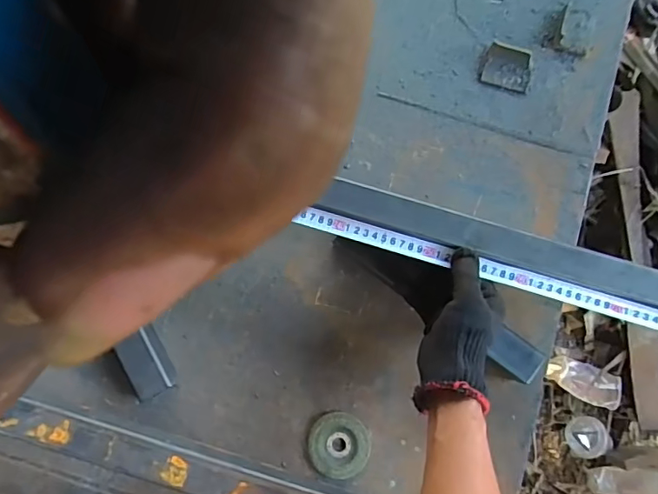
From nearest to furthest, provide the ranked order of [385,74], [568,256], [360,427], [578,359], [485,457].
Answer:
[485,457], [568,256], [360,427], [385,74], [578,359]

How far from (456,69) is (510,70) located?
0.07 m

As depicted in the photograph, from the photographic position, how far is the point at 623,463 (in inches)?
45.35

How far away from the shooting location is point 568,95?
0.63 m

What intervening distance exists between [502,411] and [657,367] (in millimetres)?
856

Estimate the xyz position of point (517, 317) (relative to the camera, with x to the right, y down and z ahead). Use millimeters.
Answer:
(230, 85, 612)

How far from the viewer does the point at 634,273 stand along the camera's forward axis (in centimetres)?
49.7

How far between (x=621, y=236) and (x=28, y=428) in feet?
4.04

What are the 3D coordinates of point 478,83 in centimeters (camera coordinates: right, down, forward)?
(19.0, -20.7, 64.0)

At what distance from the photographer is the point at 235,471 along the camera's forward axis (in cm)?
49.5

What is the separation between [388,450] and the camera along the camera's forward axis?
58.2 centimetres

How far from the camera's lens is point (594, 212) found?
4.054ft

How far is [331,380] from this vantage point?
592 millimetres

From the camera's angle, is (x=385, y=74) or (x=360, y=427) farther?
(x=385, y=74)

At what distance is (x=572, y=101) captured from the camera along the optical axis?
0.63 m

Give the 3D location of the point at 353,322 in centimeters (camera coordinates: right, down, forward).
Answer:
(2.9, 9.0, 60.3)

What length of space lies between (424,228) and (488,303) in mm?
99

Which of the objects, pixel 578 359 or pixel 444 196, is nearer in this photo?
pixel 444 196

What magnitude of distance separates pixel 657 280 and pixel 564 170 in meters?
0.19

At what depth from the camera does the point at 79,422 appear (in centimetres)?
50.0

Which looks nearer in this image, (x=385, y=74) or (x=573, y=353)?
(x=385, y=74)

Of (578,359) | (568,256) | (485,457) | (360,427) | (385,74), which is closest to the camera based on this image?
(485,457)

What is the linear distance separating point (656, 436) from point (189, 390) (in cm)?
118.0
